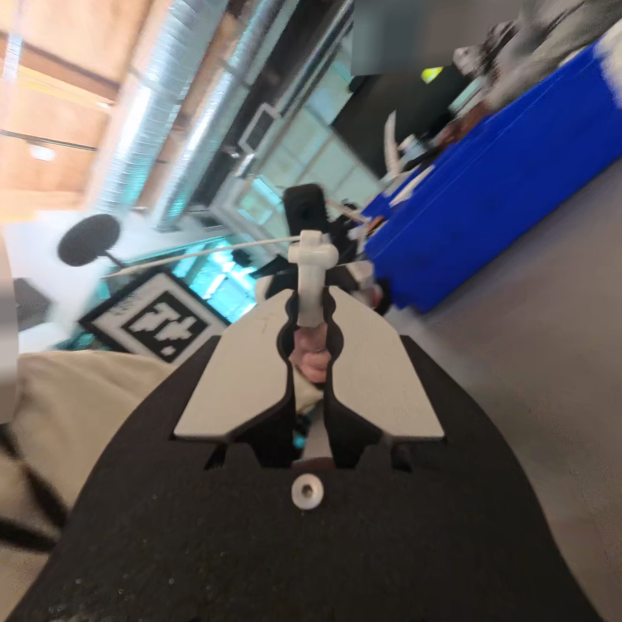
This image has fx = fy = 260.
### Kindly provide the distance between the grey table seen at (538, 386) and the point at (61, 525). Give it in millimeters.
Roughly 461 mm

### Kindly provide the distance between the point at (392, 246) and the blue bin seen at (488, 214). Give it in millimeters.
Roughly 106 mm

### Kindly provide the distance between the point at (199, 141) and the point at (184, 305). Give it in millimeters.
Roughly 3225 mm

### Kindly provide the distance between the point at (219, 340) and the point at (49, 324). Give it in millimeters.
Roughly 4236 mm

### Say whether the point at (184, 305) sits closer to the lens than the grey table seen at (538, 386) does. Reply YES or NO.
NO

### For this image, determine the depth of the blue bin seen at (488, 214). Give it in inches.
Roughly 11.4 in

